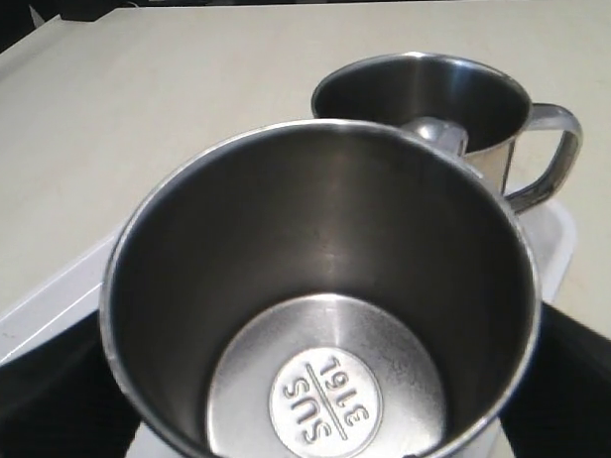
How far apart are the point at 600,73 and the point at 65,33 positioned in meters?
0.493

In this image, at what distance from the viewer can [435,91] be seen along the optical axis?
0.225 m

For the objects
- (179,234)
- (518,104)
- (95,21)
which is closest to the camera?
(179,234)

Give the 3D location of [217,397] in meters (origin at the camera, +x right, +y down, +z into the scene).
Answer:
(-0.012, 0.023, 0.068)

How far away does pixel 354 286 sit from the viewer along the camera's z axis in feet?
0.467

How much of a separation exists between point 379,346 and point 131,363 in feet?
0.146

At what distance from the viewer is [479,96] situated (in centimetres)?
21.2

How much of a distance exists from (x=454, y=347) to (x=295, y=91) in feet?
0.955

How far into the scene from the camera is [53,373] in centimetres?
7.7

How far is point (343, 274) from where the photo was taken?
0.142m

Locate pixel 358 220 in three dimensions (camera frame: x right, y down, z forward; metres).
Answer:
(0.014, -0.002, 0.132)

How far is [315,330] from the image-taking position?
131mm

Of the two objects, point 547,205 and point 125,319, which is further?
point 547,205

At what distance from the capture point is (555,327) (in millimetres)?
90

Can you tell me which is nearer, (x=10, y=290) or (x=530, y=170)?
(x=10, y=290)

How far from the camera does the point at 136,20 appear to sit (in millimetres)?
514

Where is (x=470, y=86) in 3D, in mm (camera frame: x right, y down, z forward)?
(73, -63, 214)

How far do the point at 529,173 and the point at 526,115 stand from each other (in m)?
0.106

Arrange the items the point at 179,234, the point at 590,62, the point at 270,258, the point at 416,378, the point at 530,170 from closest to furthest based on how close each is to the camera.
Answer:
the point at 416,378 < the point at 179,234 < the point at 270,258 < the point at 530,170 < the point at 590,62

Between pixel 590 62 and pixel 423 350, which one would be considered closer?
pixel 423 350

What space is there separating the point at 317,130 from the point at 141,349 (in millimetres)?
62

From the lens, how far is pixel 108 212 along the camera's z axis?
0.917 ft

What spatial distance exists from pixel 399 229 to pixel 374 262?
0.014 meters
